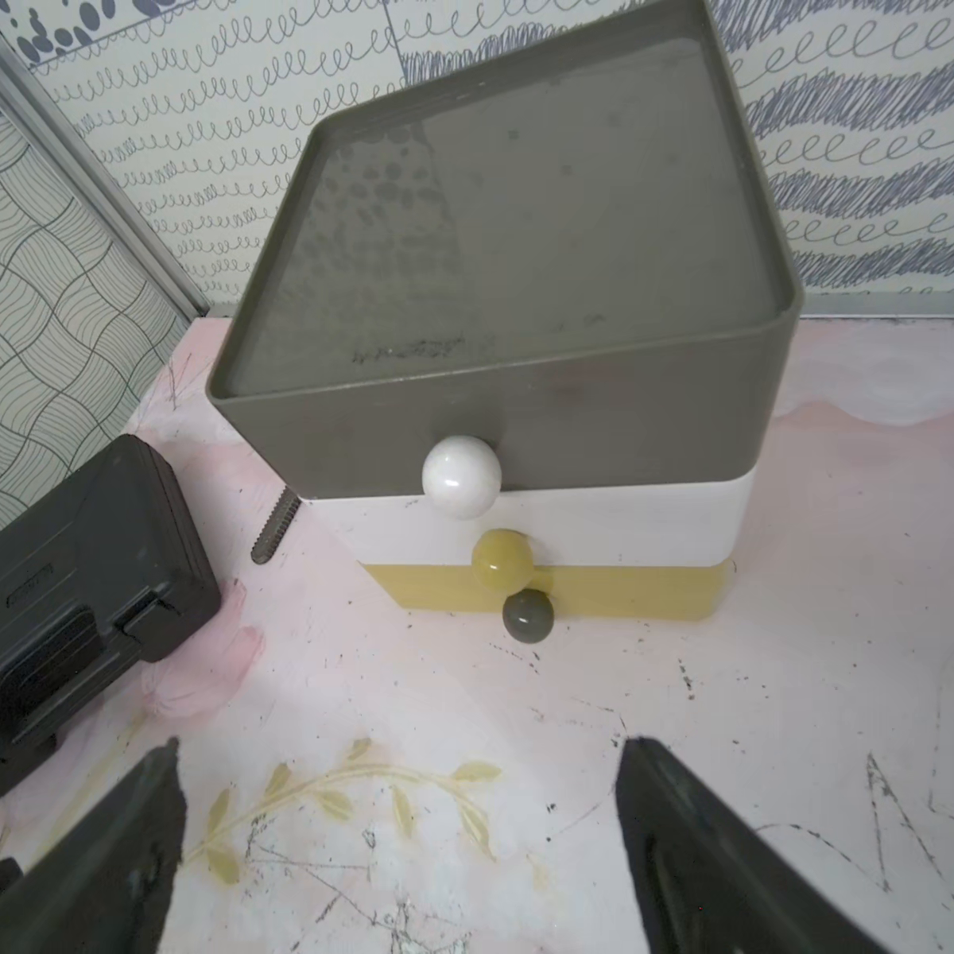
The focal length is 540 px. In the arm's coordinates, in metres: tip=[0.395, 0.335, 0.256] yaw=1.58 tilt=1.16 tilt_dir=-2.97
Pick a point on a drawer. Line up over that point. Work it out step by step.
Drawer: at (508, 397)
Going straight down, the gripper lands at: (556, 867)
Offset right in the picture: about 0.027 m, after correcting for the viewing angle (in raw pixels, the point is left of the landing spot)
Offset up in the picture: about 0.105 m
Picture right, in the arm's axes = (cos(yaw), sin(yaw)) = (cos(1.58), sin(1.58)) = (-0.009, 1.000)
Picture up, in the arm's axes = (-sin(yaw), cos(yaw)) = (-1.000, -0.009)
Move = offset right * picture right + offset up * picture up = 0.027 * (-0.009, 1.000) + 0.105 * (-1.000, -0.009) = (-0.105, 0.026) m
Goal = tip + move = (0.395, 0.335) + (-0.105, 0.026) = (0.290, 0.361) m
Length of the move = sqrt((-0.105)^2 + 0.026^2) = 0.108 m
Lined up before moving (within 0.02 m)? 0.108 >= 0.02, so no
